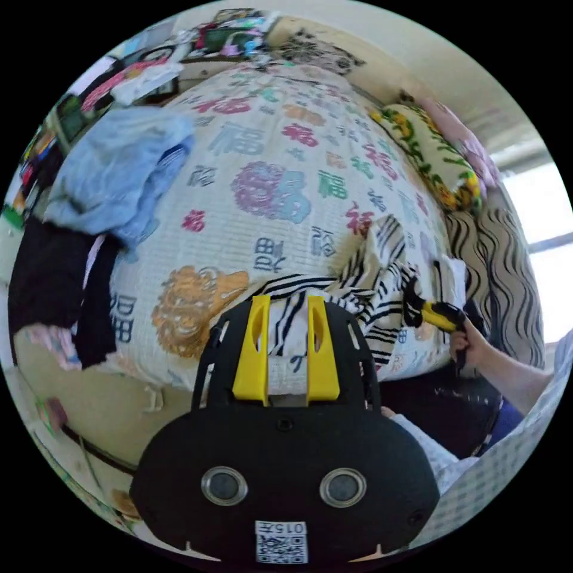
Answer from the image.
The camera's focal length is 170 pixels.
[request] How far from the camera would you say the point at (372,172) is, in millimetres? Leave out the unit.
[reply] 504
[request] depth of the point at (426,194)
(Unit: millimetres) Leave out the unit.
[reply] 710
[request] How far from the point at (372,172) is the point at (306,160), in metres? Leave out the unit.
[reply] 0.294
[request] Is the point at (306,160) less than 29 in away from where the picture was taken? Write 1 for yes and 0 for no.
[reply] 1
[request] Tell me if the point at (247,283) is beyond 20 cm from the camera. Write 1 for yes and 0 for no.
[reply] 1
